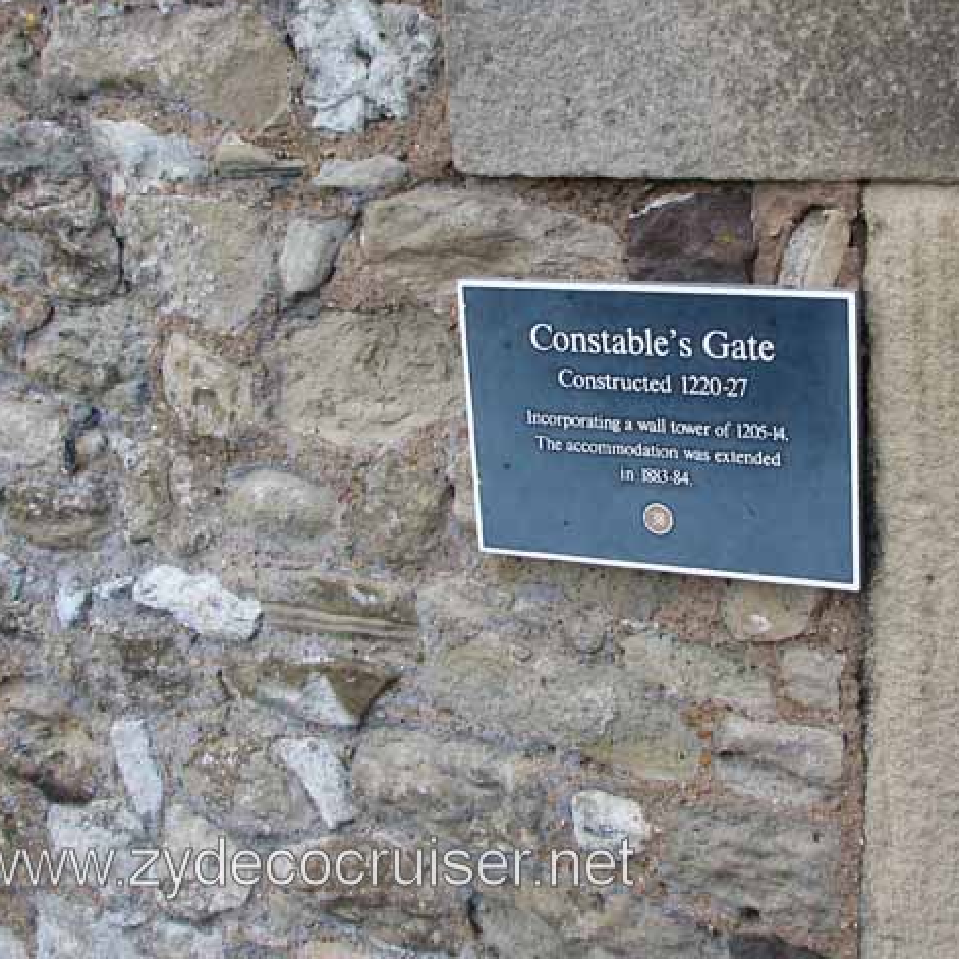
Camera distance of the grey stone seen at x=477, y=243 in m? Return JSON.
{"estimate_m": 1.54}
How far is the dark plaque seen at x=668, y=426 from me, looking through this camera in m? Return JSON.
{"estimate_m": 1.47}
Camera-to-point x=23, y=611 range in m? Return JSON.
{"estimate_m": 1.84}
